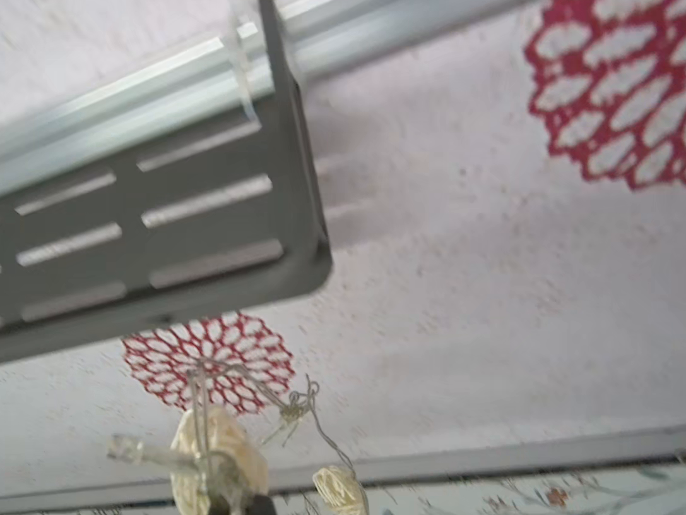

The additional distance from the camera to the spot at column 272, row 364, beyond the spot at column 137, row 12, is 7.6 inches.
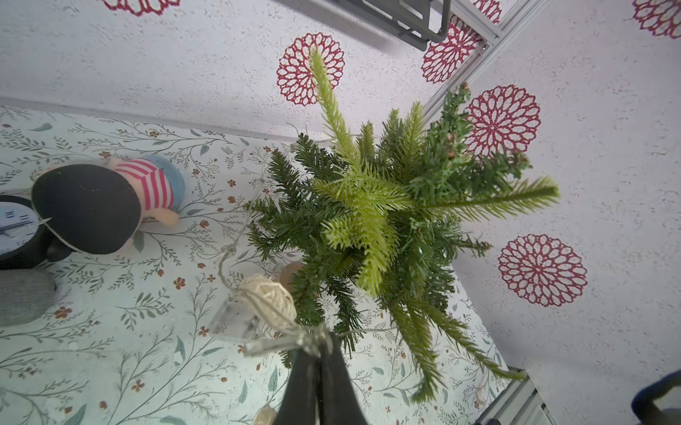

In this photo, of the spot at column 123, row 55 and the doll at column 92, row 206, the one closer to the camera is the doll at column 92, row 206.
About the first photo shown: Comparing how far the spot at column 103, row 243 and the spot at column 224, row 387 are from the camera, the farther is the spot at column 224, row 387.
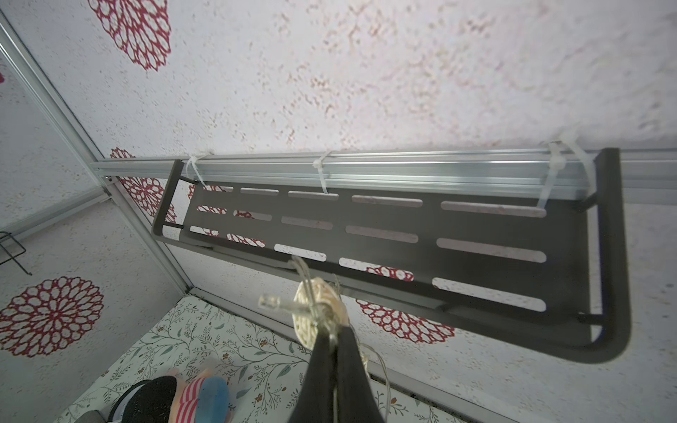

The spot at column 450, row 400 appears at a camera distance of 16.6 inches.
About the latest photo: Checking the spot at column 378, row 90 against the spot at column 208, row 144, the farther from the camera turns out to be the spot at column 208, row 144.
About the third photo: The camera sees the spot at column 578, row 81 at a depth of 6.4 inches.
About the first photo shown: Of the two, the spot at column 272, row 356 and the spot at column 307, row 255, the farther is the spot at column 272, row 356.
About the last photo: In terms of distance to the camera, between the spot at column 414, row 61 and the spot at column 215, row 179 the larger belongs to the spot at column 215, row 179.
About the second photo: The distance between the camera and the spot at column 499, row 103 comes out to 26.3 inches.
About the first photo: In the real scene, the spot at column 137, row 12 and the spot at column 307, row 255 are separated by 6.1 inches, point to point.
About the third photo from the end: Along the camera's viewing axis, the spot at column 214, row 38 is 8.4 inches out.
